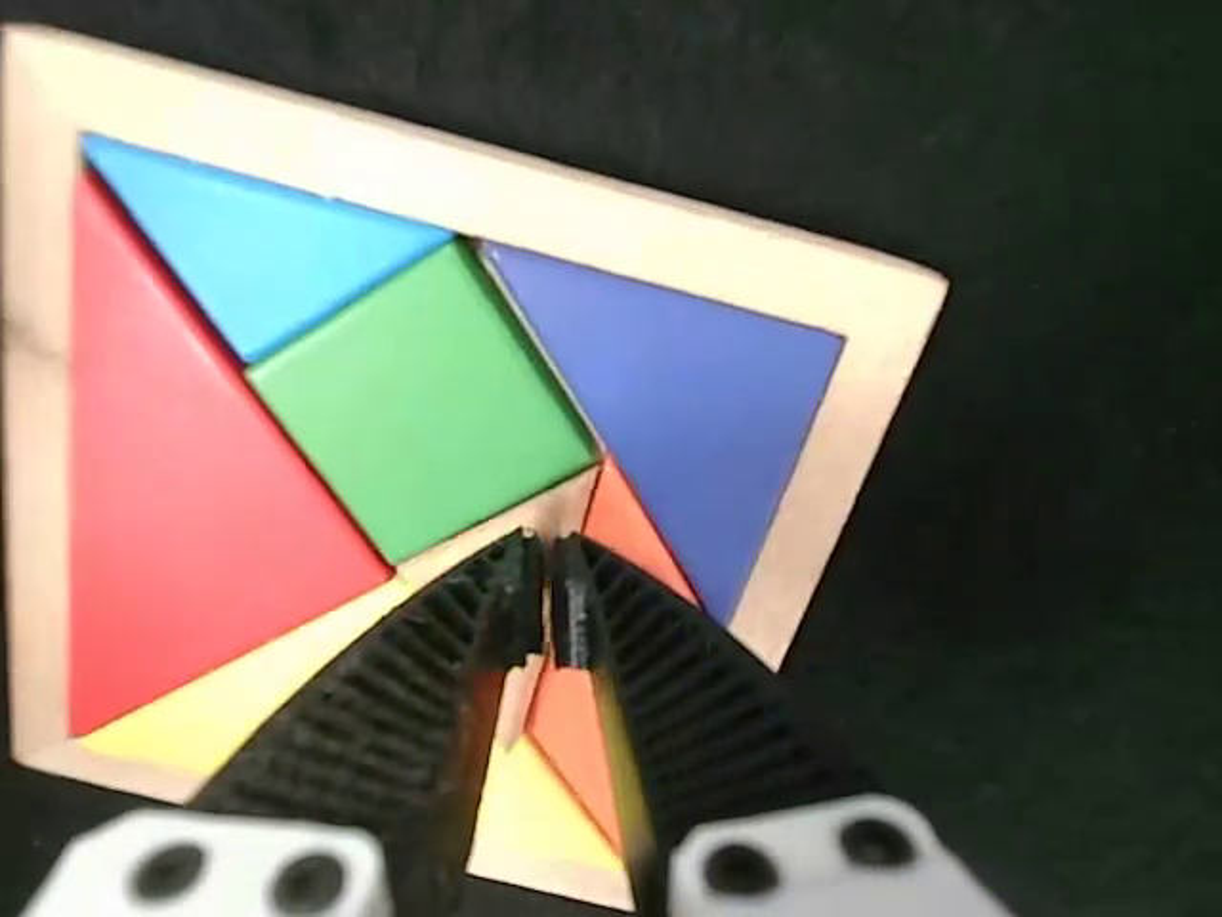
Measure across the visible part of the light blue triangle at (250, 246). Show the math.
Physical size ≈ 2.3 cm
Endpoints: (225, 338), (268, 182)
Size in the image = sqrt((268 - 225)^2 + (338 - 182)^2) = 162 px
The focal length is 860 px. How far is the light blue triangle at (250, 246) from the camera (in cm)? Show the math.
Distance from the camera = focal length * physical size / size in the image = 860 * 2.3 / 162 = 12.2 cm
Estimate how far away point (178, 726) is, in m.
0.150
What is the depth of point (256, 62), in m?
0.114
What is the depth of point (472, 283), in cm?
11.7
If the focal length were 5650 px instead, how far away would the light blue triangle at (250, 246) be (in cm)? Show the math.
Distance from the camera = focal length * physical size / size in the image = 5650 * 2.3 / 162 = 80.2 cm
